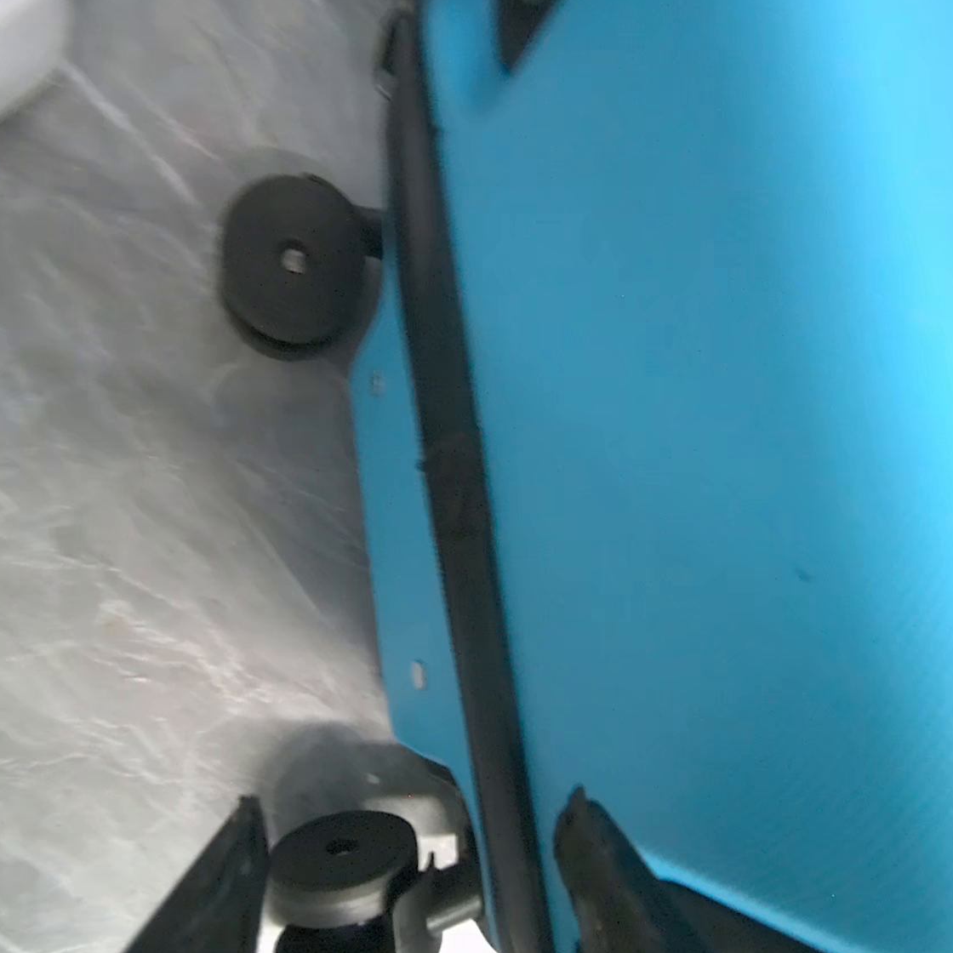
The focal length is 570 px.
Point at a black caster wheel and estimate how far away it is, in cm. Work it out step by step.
Position in the image: (299, 238)
Endpoints: (221, 242), (364, 290)
Size in the image = sqrt((364 - 221)**2 + (290 - 242)**2) = 151 px
Physical size ~ 5.7 cm
Depth = focal length * physical size / size in the image = 570 * 5.7 / 151 = 21.5 cm
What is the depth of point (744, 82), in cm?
6.8
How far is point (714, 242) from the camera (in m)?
0.073
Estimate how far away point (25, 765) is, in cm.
20.5
